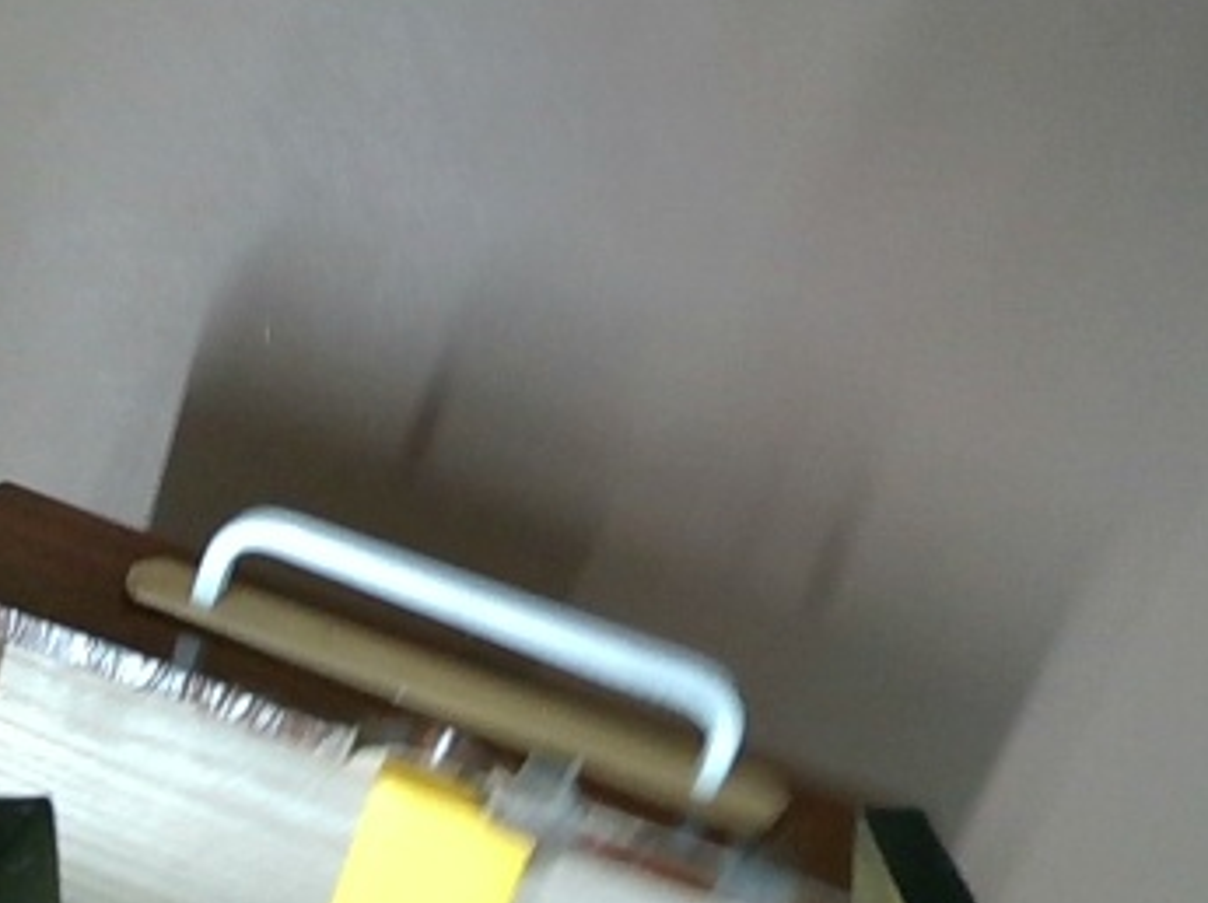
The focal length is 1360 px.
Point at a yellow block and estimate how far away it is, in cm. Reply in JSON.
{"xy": [428, 883], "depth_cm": 39.9}
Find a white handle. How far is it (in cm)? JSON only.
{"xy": [530, 624], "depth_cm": 39.9}
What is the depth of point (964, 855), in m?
0.563
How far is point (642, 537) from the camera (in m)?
0.545
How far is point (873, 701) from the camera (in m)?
0.551
